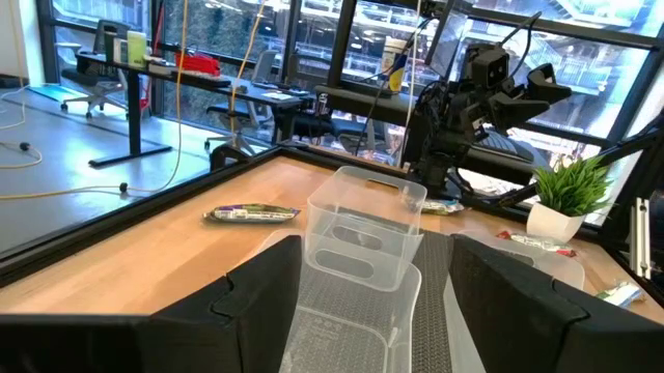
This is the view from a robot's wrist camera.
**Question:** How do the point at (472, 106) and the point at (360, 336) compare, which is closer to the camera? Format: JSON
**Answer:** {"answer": "point at (360, 336)"}

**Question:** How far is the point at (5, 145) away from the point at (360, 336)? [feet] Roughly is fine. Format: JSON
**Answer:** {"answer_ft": 12}

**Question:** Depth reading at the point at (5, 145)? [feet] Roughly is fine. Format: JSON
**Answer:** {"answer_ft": 9}

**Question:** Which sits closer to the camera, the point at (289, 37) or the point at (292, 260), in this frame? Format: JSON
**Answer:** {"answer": "point at (292, 260)"}

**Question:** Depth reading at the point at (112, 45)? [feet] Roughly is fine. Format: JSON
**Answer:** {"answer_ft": 7}

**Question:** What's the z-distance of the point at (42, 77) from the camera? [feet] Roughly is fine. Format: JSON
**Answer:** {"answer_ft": 13}

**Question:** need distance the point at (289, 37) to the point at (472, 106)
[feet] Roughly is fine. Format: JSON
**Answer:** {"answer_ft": 11}

